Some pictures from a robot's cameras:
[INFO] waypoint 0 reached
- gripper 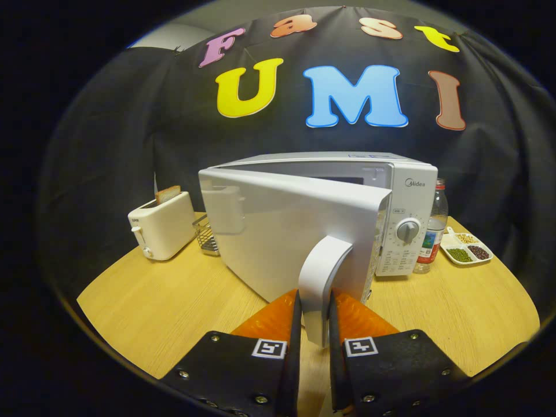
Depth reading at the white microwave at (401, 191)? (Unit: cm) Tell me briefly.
Looks like 22 cm.
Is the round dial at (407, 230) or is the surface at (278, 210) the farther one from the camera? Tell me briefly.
Looks like the round dial at (407, 230).
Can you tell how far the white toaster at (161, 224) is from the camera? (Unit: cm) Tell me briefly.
About 45 cm from the camera.
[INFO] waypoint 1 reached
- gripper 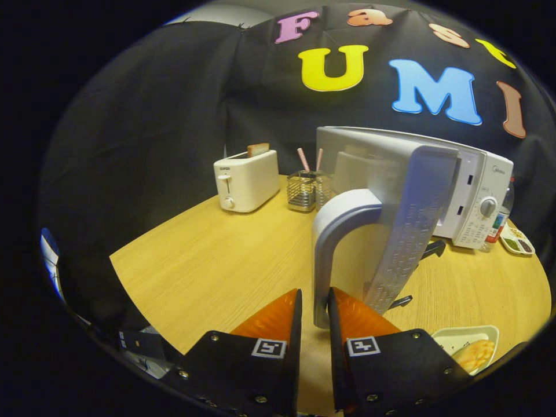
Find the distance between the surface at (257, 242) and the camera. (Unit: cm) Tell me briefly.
That's 40 cm.
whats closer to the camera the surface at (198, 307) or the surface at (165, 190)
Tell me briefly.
The closer one is the surface at (198, 307).
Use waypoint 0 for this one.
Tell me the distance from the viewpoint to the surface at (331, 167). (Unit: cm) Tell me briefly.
I'd estimate 27 cm.
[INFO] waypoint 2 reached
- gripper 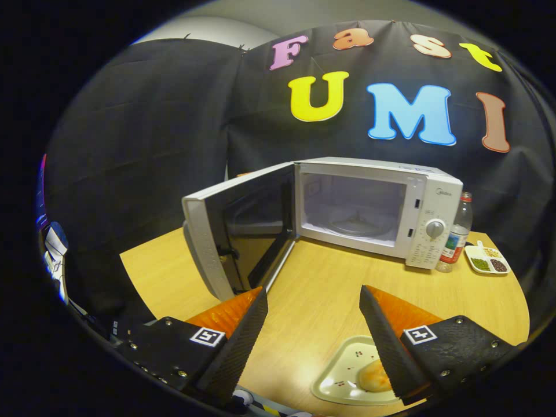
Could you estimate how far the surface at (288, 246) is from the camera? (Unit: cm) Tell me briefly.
47 cm from the camera.
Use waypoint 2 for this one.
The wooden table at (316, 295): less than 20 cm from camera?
No.
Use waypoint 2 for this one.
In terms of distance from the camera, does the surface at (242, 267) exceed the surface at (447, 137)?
No.
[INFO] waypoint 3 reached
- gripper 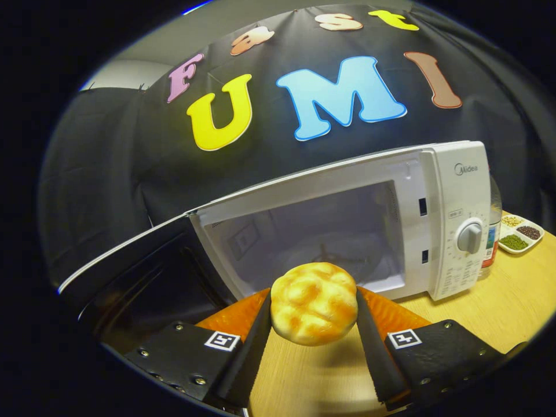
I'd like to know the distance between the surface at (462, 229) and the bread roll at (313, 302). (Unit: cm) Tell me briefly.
They're about 18 cm apart.
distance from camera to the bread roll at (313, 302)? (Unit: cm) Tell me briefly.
Roughly 10 cm.
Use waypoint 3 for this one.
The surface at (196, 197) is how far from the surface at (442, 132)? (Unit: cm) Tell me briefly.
Roughly 90 cm.
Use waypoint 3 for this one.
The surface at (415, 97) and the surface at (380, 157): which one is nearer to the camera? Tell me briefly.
The surface at (380, 157) sits closer.
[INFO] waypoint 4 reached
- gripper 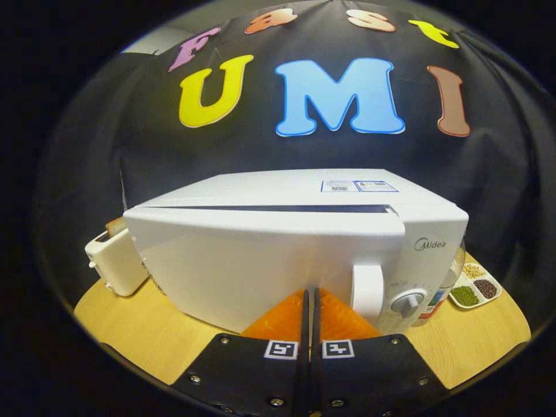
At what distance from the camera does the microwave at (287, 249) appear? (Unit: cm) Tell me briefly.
Estimated at 13 cm.
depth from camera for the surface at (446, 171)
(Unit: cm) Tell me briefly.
Depth: 37 cm.
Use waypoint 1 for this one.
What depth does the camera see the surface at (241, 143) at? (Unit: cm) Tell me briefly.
Maybe 94 cm.
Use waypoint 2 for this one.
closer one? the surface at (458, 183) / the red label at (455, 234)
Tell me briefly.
The surface at (458, 183) is nearer.
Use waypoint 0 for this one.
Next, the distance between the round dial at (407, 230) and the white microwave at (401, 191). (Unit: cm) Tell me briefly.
I'd say 7 cm.
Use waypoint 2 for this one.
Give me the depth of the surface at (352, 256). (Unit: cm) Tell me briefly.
Approximately 44 cm.
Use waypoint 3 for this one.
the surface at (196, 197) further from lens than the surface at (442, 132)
Yes.
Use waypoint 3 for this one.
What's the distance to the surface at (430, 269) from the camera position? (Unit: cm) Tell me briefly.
Approximately 18 cm.
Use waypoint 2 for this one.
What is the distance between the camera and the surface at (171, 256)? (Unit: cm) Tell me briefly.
Maybe 50 cm.
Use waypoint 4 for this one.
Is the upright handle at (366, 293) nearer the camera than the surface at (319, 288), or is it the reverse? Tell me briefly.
The upright handle at (366, 293) is closer to the camera.
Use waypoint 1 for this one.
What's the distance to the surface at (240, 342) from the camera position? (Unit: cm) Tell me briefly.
Roughly 7 cm from the viewpoint.
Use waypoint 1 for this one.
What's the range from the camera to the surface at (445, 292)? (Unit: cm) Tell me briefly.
Looks like 19 cm.
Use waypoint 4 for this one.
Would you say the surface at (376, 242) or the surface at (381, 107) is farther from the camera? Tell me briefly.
The surface at (381, 107) is further away.
